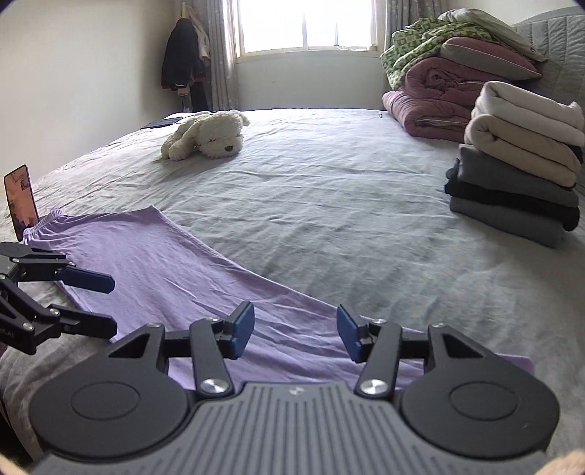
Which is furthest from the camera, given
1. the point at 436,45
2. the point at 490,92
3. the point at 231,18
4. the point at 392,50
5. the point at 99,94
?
the point at 231,18

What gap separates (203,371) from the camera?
6.3cm

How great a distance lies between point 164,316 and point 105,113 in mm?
2262

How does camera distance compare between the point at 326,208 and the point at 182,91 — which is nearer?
the point at 326,208

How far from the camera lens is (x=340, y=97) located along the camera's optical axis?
223.2cm

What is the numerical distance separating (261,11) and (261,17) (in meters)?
0.07

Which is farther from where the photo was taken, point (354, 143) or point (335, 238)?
point (354, 143)

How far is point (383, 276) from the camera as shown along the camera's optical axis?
0.829 feet

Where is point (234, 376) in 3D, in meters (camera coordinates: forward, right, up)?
(0.172, -0.042, -0.095)

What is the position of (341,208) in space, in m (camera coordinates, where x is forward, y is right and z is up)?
(0.385, 0.068, 0.050)

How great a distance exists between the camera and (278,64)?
220.4 centimetres

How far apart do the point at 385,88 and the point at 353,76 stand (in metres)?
0.33

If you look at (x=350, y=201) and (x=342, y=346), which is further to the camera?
(x=350, y=201)

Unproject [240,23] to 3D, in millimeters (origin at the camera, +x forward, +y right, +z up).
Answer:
(2082, -555, 2249)

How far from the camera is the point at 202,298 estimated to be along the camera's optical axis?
0.24m

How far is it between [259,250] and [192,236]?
0.09m

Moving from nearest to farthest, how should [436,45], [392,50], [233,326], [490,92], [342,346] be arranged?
[233,326] → [342,346] → [490,92] → [436,45] → [392,50]

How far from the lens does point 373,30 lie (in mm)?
1877

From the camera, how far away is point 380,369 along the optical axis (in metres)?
0.06

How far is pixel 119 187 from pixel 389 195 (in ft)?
1.90

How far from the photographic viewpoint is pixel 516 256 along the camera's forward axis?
264 mm

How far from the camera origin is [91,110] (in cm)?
147.2

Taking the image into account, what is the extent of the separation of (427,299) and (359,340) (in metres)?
0.16
